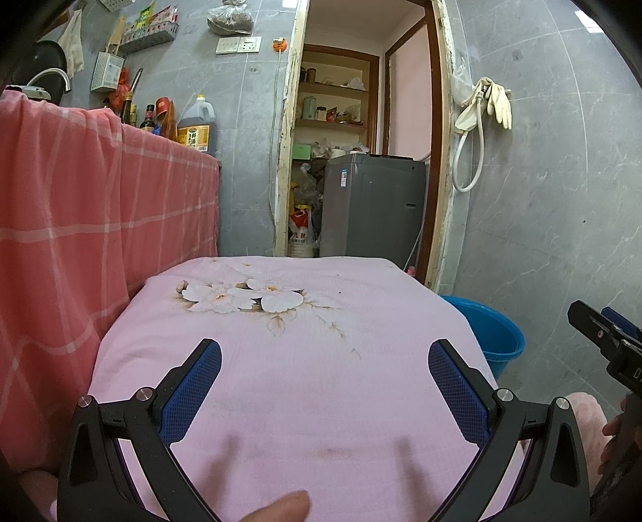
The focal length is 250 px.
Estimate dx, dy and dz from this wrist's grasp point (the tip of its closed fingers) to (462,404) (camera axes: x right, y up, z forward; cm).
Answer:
(5.3, -1.6, -5.9)

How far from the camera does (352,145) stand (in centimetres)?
206.6

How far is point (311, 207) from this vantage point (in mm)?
1871

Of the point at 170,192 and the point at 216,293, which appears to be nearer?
the point at 216,293

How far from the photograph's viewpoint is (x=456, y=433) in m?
0.130

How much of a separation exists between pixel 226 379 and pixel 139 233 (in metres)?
0.287

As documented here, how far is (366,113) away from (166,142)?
7.027 feet

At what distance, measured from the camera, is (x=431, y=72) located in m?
0.862

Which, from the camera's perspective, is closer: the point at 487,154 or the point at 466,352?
the point at 466,352

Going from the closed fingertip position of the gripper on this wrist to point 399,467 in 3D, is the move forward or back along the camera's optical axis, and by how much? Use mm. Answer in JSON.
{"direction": "back", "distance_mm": 20}

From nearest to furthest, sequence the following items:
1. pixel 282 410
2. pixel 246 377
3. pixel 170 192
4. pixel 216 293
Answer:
1. pixel 282 410
2. pixel 246 377
3. pixel 216 293
4. pixel 170 192

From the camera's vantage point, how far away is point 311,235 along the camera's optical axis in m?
1.851

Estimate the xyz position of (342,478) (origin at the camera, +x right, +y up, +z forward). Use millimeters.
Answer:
(12, -120, 105)

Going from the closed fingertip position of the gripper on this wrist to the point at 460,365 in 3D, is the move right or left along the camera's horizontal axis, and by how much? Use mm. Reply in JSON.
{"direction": "right", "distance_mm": 56}

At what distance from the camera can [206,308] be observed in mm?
271

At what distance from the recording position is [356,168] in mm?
1208

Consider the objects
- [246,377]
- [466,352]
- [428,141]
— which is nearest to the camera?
[246,377]

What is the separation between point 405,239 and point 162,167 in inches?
52.47

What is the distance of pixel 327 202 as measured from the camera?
1.589m

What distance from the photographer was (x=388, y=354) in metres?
0.217

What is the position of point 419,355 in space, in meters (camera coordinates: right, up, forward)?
(0.095, -0.082, 0.217)

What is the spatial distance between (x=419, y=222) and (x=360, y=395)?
1.414 m

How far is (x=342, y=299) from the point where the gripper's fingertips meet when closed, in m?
0.190

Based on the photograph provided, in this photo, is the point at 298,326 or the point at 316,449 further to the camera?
the point at 298,326

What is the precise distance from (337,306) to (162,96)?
991 mm

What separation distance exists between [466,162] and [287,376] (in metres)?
1.160

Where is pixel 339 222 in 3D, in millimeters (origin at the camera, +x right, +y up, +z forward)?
(98, 281, 1419)
